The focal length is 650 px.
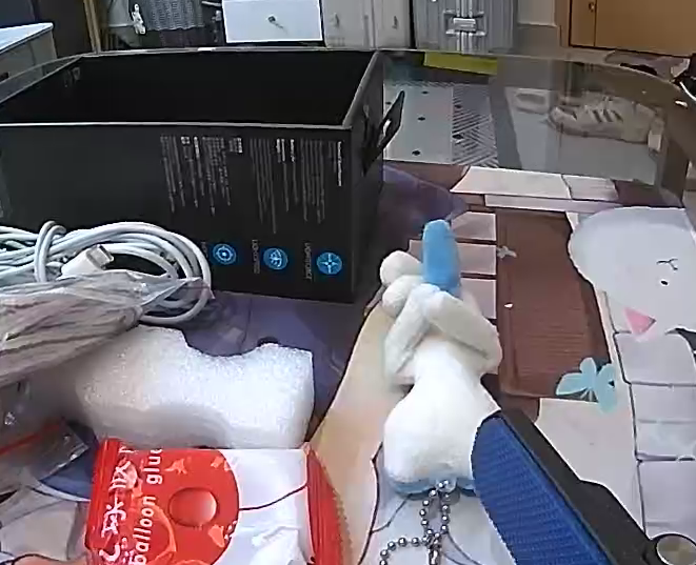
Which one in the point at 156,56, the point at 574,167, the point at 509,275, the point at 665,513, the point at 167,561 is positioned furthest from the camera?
the point at 574,167

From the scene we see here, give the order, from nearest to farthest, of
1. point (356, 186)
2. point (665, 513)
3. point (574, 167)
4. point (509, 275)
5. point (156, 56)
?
point (665, 513) → point (356, 186) → point (509, 275) → point (156, 56) → point (574, 167)

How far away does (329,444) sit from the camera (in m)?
0.200

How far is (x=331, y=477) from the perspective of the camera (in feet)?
0.620

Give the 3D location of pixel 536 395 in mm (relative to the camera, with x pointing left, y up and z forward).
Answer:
(-67, -39, 219)

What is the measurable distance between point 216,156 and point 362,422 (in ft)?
0.366

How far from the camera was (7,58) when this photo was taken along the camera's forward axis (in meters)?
1.219

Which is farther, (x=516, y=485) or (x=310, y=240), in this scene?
(x=310, y=240)

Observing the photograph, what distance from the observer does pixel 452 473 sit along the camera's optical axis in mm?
172

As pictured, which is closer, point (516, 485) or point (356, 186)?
point (516, 485)

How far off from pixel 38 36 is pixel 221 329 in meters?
1.390

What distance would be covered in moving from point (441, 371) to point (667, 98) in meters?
0.462

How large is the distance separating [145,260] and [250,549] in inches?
4.89

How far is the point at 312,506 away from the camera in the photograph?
0.497 ft

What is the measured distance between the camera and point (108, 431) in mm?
179

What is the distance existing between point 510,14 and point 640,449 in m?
1.996

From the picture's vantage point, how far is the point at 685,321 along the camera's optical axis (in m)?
0.250

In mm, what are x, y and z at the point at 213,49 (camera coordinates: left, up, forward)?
(70, 126, 330)

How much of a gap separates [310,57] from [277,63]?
0.72 inches

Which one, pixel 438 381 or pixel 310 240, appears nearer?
pixel 438 381

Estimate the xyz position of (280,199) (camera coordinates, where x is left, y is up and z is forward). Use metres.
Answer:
(0.025, 0.031, 0.243)

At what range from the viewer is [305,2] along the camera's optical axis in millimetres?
2033

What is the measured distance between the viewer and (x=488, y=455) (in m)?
0.109
